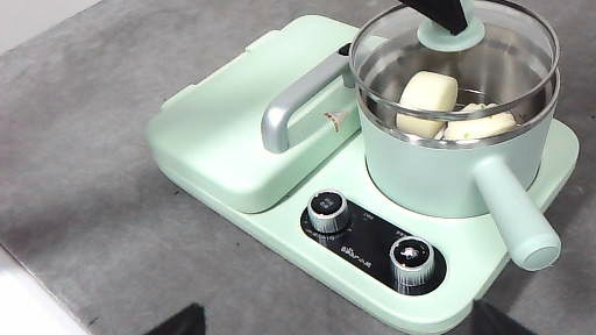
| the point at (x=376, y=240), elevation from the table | 5.6 cm |
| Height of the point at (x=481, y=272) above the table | 5.4 cm |
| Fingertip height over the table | 28.5 cm |
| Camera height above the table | 39.5 cm |
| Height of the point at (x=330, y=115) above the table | 8.7 cm |
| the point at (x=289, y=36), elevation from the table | 8.8 cm |
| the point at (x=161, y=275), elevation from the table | 0.0 cm |
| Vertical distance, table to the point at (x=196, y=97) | 8.9 cm |
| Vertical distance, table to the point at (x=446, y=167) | 11.6 cm |
